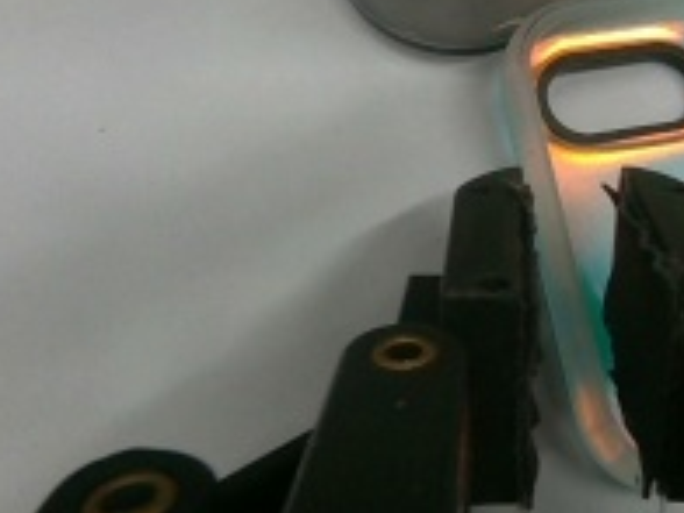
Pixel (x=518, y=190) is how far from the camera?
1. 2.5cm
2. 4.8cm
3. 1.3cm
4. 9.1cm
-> 4. 9.1cm
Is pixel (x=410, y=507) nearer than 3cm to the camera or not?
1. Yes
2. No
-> 2. No
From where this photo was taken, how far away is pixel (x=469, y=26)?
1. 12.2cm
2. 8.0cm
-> 1. 12.2cm
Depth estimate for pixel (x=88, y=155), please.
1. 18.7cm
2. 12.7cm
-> 2. 12.7cm
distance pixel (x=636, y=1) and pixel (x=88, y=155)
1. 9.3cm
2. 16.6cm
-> 1. 9.3cm
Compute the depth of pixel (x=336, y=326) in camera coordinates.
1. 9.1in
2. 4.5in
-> 2. 4.5in
